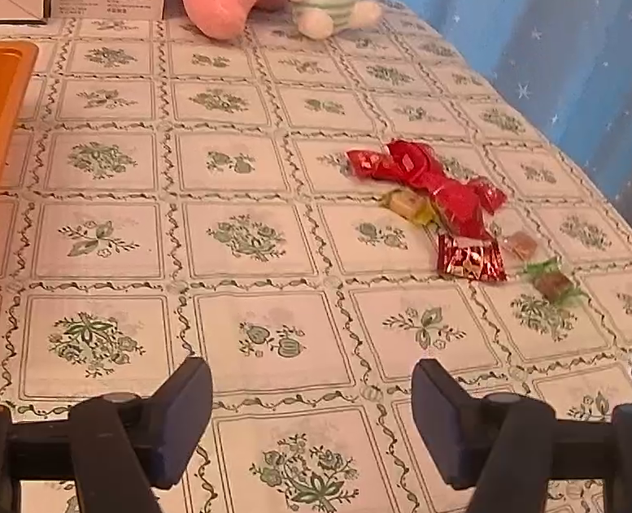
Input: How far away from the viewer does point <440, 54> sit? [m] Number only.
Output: 0.735
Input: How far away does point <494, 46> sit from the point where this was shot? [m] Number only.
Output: 1.003
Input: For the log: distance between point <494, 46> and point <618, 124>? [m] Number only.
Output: 0.348
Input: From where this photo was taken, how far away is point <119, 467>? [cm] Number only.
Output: 7.8
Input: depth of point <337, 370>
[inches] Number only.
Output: 13.7
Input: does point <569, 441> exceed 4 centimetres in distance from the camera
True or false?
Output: true
